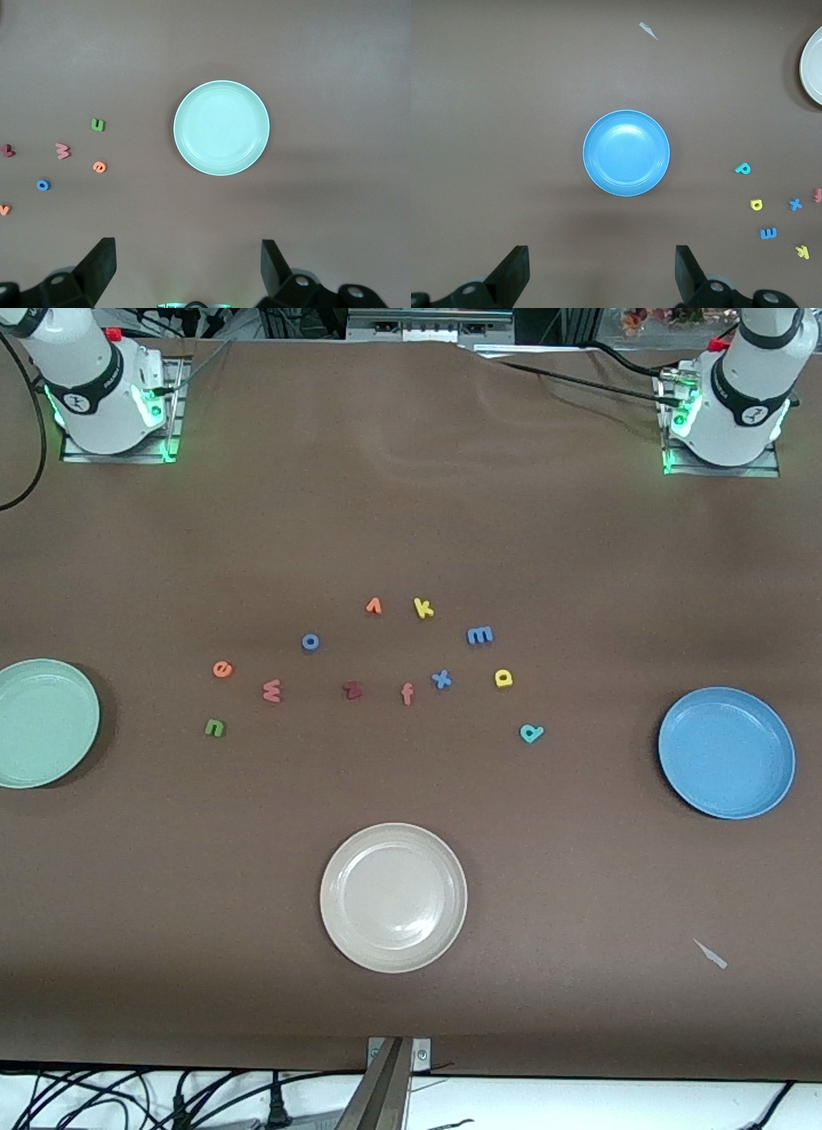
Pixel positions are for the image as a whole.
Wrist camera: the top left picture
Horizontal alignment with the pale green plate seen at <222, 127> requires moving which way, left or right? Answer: Right.
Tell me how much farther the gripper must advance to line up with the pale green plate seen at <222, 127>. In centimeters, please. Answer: Approx. 38.1 cm.
